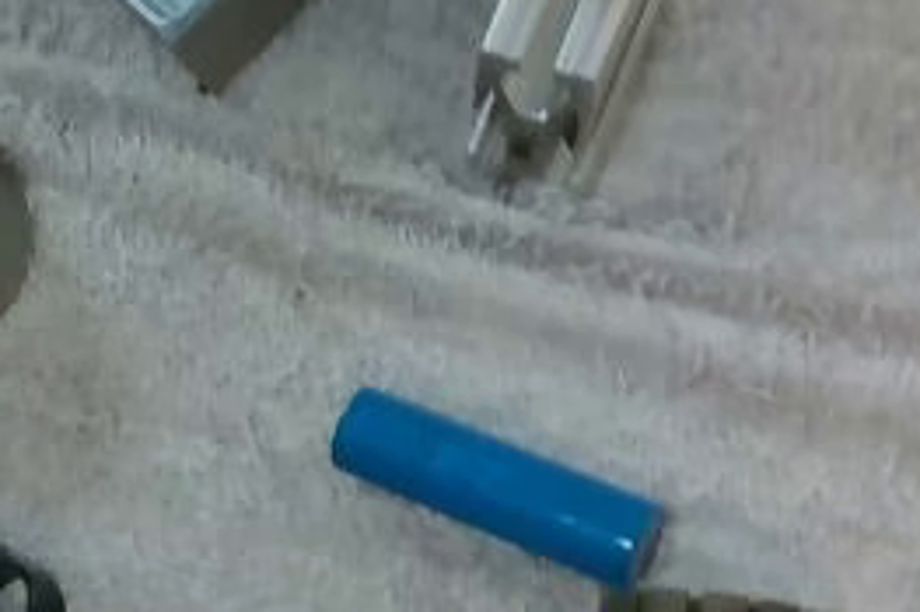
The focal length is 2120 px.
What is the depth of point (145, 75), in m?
0.47
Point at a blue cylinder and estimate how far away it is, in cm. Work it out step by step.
Position in the image: (407, 449)
Edge pixels: (342, 423), (652, 552)
Size in pixels = sqrt((652 - 342)**2 + (552 - 423)**2) = 336 px
True size ~ 6.6 cm
Distance = focal length * true size / size in pixels = 2120 * 6.6 / 336 = 41.6 cm
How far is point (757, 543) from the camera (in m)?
0.41
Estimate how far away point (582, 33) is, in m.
0.41
